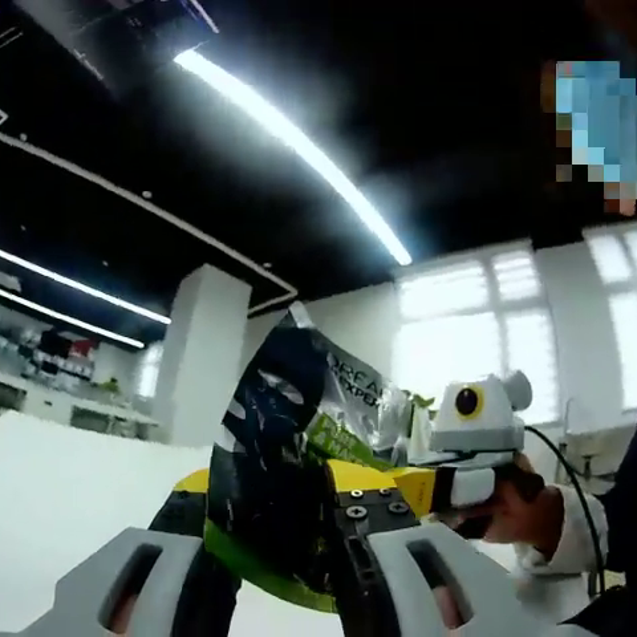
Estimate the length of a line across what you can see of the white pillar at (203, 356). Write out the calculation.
Physical span ≈ 87.9 cm
Endpoints: (163, 350), (238, 362)
Span in pixels = sqrt((238 - 163)^2 + (362 - 350)^2) = 76 px
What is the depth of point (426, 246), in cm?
258.1
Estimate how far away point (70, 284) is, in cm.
359.4
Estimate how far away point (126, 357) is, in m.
5.204
